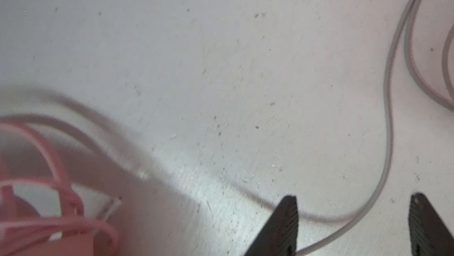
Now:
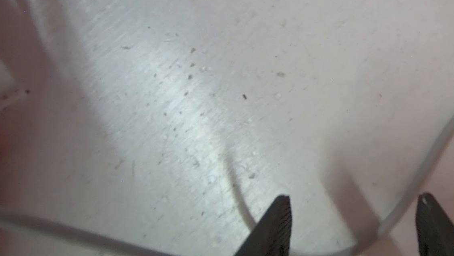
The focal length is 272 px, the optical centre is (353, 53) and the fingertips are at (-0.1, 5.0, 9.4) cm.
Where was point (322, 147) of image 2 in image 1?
[313, 131]
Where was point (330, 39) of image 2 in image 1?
[291, 70]
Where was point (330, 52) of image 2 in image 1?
[294, 77]
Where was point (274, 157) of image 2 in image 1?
[288, 151]
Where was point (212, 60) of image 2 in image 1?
[229, 117]
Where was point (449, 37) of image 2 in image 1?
[354, 36]
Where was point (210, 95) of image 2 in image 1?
[236, 138]
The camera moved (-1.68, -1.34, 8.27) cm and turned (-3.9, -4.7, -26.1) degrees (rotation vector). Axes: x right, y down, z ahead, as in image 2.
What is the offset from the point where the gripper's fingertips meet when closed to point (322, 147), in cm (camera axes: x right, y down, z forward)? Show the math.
In image 1: (313, 131)
Lens distortion: small
Corrected for the turn = (313, 131) rotated by (3.9, 4.7, 26.1) degrees = (310, 91)
Parallax in y = 91 - 147 = -56 px
Pixels from centre = 91 - 53 = 38 px
Depth = (focal length * move down - pixels from centre * move ahead) / parallax = (272 * (-1.34) - 38 * 8.27) / (-56) = (-364.48 - 314.26) / (-56) = -678.74 / (-56) = 12.1 cm
Right of the camera ≈ -1.4 cm
Down from the camera ≈ 3.9 cm
From the fingertips = (right, down, depth) - fingertips = (-1.4, 3.9, 12.1) - (-0.1, 5.0, 9.4) = (-1.3, -1.1, 2.7) cm
Would closing now pinch that exact spot? no
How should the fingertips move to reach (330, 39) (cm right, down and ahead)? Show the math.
In image 1: (291, 70)
Lens distortion: small, but non-square pixels can throw off triangulation
Depth by eye ≈ 12.1 cm
Right of the camera = (x - centre x) * depth / focal length = (330 - 353) * 12.1 / 272 = -1.0 cm
Down from the camera = (y - centre y) * depth / focal length = (39 - 53) * 12.1 / 272 = -0.6 cm
From the fingertips = (right, down, depth) - fingertips = (-1.0, -0.6, 12.1) - (-0.1, 5.0, 9.4) = (-0.9, -5.6, 2.7) cm
Would closing now pinch that exact spot? no
